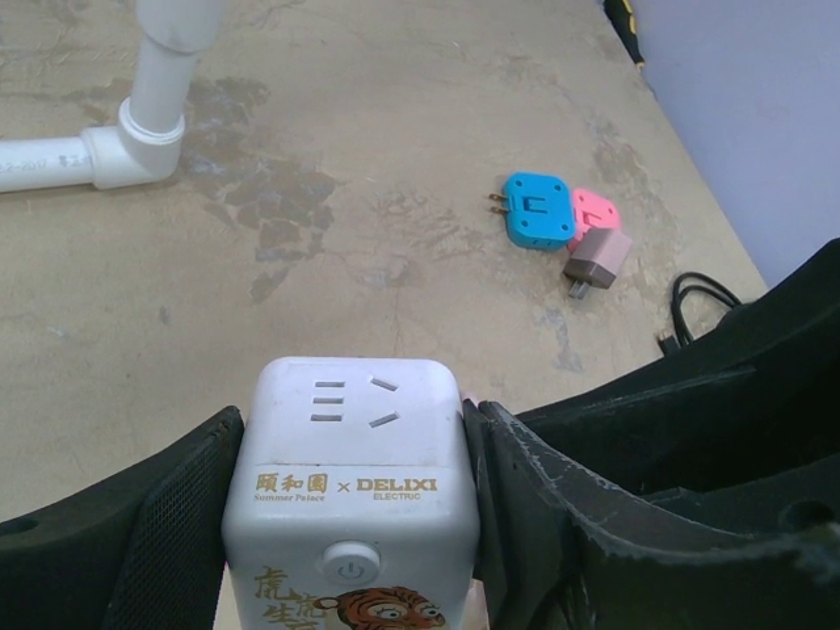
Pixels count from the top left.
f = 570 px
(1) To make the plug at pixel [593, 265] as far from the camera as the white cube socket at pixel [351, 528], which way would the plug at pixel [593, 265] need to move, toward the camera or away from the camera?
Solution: Toward the camera.
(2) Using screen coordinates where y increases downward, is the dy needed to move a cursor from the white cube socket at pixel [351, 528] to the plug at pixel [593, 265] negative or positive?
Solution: Negative.
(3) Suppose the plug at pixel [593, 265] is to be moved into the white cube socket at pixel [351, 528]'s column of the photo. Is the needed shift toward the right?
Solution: No.
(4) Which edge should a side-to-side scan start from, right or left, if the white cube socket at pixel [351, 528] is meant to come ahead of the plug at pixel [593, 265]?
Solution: Left.
